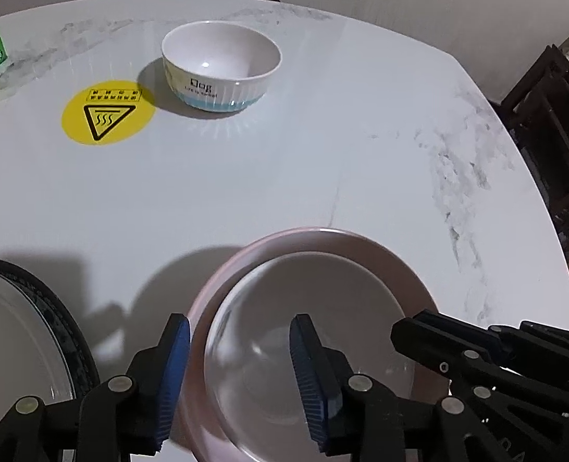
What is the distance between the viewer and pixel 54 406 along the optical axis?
0.060 m

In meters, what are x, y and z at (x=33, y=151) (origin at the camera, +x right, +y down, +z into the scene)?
(-0.230, -0.078, 0.224)

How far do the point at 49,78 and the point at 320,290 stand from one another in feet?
1.217

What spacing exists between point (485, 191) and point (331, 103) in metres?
0.250

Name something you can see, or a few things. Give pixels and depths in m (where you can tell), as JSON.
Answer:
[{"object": "marble table", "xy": [294, 179], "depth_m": 0.290}, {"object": "pink plate", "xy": [393, 273], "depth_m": 0.177}, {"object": "dark-rimmed plate", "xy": [70, 320], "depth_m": 0.155}, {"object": "white bowl", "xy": [259, 382]}, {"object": "yellow hot-surface sticker", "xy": [109, 115], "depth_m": 0.265}]

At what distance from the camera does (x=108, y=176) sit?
237 millimetres

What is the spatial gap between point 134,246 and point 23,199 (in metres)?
0.114

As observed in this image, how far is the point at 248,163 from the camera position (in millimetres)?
283

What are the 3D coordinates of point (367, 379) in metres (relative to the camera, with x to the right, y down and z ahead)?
(0.024, 0.041, 0.080)

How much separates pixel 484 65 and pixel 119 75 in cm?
193.5

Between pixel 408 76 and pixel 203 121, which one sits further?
pixel 408 76

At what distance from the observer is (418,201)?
32.9 centimetres

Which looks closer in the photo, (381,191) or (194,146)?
(194,146)

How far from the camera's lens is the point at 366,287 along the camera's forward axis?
17.2cm

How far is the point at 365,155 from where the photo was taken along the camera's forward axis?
0.334 m

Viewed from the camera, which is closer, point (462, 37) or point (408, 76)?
point (408, 76)

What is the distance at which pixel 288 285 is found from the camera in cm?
16.2

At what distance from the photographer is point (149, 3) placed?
1.269 ft
